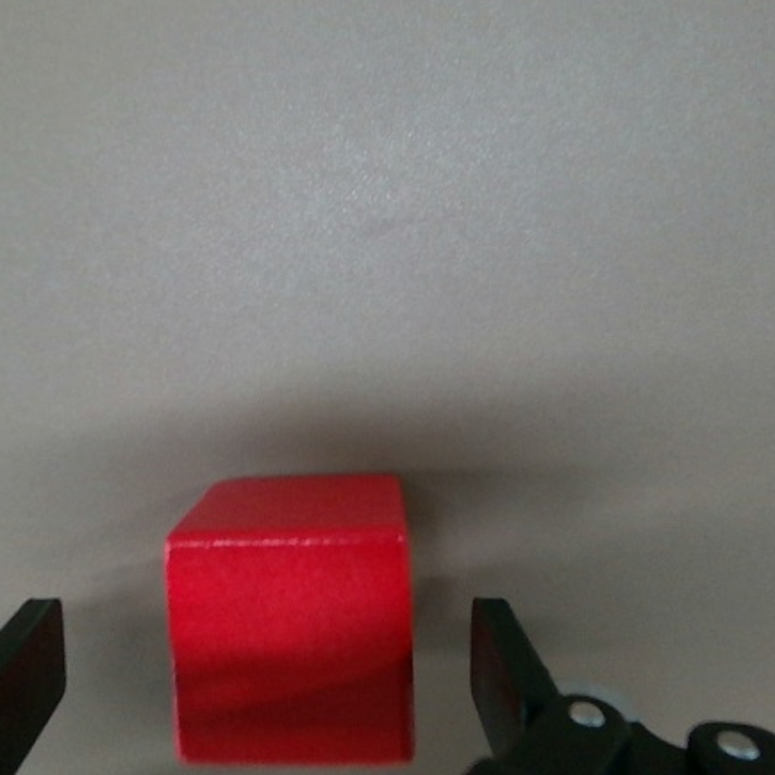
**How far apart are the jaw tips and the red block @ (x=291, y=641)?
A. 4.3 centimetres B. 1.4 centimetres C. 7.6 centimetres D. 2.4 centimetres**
A

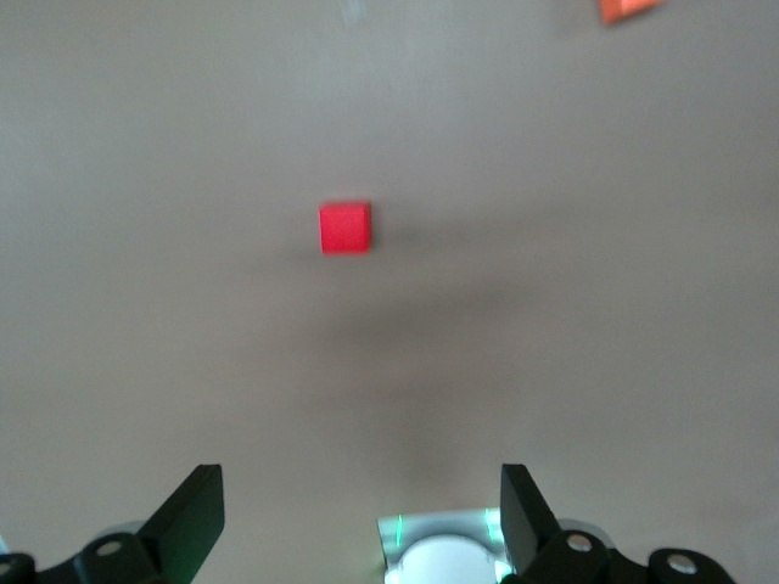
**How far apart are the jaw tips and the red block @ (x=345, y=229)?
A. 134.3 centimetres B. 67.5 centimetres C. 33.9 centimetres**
C

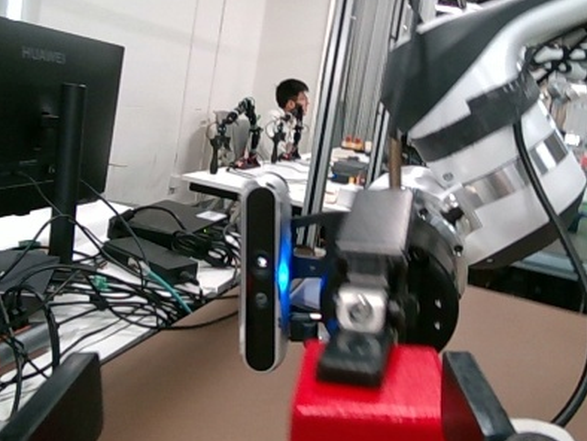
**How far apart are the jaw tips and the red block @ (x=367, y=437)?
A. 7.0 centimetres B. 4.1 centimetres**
A

